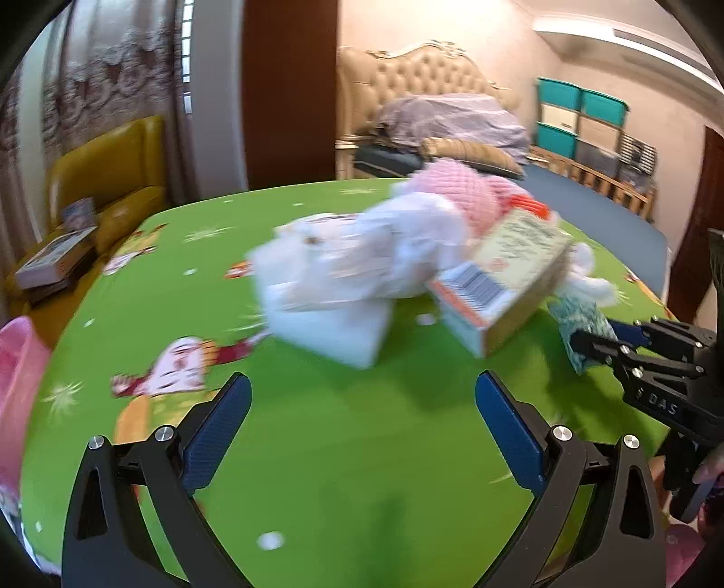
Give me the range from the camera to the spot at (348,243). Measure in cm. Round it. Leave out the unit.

16

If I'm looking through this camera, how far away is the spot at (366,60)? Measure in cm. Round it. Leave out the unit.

143

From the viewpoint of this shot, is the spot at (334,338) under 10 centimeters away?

no

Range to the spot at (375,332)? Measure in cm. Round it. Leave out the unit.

18

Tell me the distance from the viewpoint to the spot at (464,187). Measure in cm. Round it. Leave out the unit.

19

